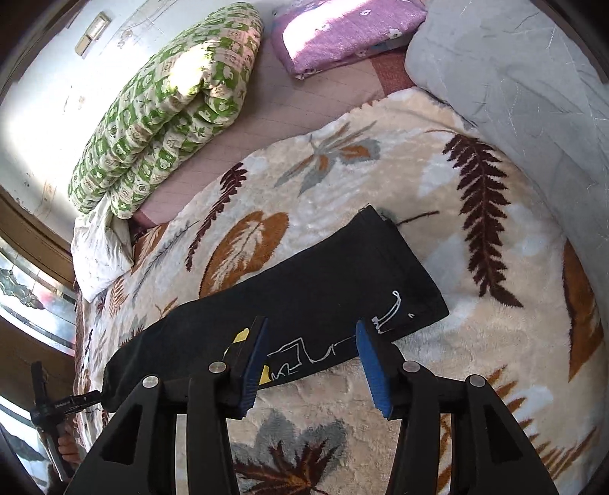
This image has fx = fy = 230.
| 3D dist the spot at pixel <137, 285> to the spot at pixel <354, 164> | 51.5cm |
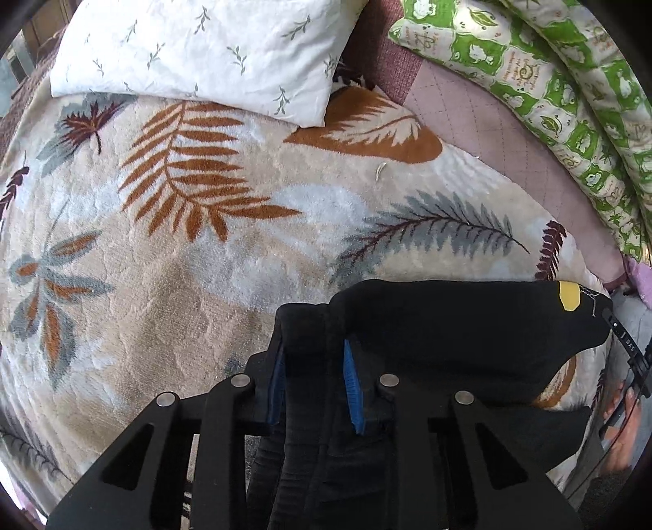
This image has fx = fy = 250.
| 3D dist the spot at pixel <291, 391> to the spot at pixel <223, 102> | 21.9cm |
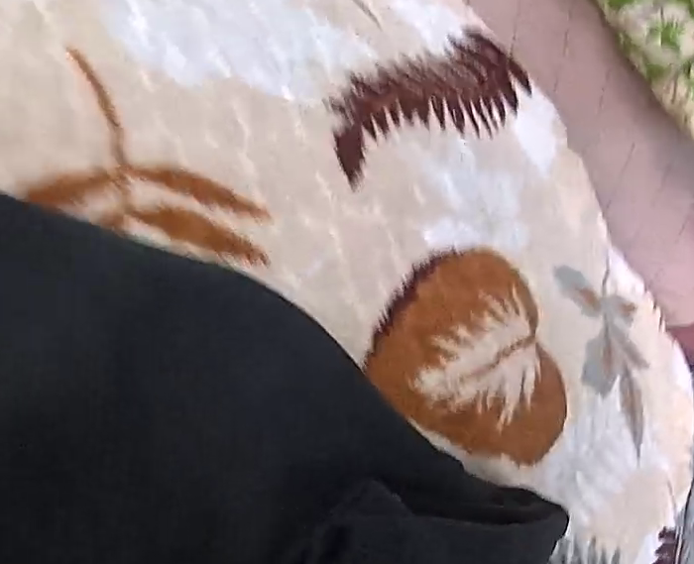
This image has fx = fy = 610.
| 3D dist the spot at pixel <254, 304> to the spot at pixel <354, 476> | 5.4cm |
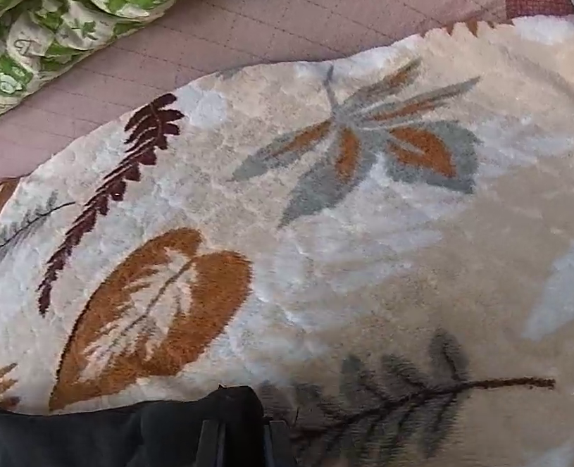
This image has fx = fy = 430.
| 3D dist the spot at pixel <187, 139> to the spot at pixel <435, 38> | 21.7cm |
